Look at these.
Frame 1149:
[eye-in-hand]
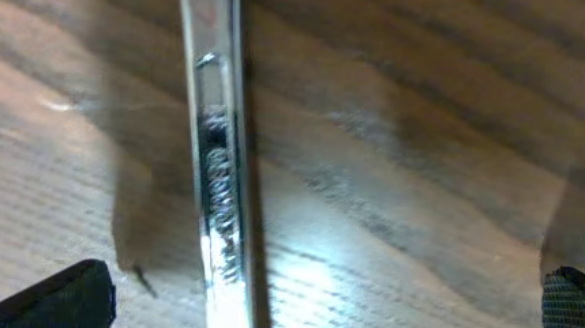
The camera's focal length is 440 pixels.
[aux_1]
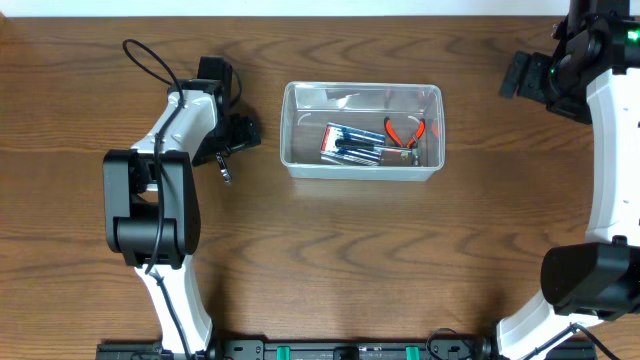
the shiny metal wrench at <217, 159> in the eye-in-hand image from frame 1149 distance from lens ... 9.1cm
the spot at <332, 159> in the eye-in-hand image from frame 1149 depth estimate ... 9.4cm
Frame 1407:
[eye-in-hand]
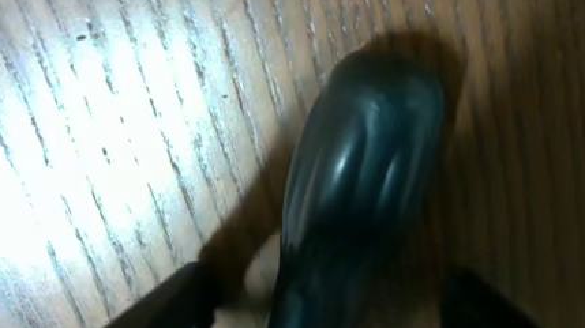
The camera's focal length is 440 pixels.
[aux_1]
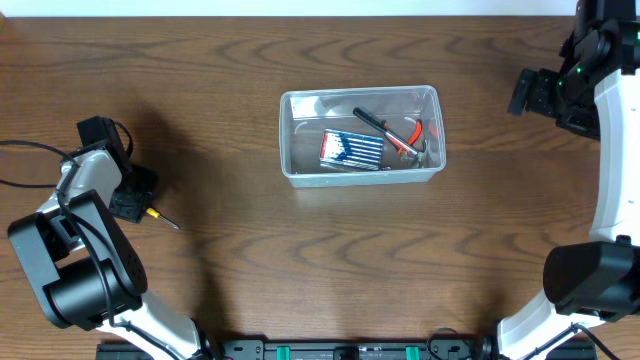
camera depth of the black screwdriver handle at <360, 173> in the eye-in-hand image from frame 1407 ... 7.4cm
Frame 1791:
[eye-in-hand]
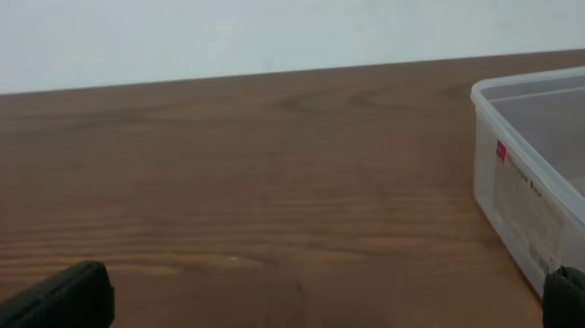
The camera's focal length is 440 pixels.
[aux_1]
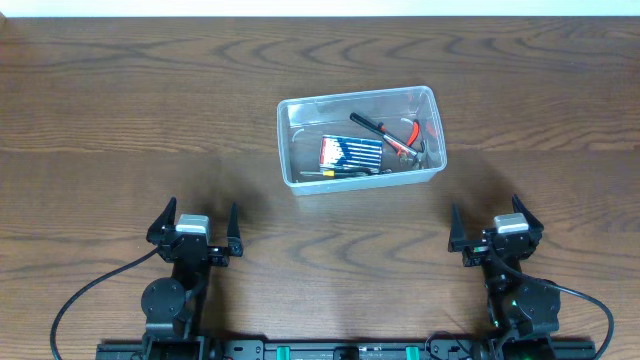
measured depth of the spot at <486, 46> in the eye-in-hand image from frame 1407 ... 7.8cm
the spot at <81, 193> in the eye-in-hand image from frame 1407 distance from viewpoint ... 9.7cm
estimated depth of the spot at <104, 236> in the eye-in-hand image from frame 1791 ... 37.4cm
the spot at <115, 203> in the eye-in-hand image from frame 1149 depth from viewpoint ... 10.4cm
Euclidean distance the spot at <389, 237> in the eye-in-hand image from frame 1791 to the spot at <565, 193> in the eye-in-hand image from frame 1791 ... 14.4cm
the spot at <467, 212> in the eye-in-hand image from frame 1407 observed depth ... 9.1cm
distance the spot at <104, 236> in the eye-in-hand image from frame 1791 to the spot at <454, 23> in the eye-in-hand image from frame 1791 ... 46.4cm
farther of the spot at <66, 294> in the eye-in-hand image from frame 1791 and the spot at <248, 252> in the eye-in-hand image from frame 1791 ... The spot at <248, 252> in the eye-in-hand image from frame 1791
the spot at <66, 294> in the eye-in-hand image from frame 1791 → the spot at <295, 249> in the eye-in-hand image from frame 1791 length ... 25.9cm
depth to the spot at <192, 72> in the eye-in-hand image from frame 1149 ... 8.7cm
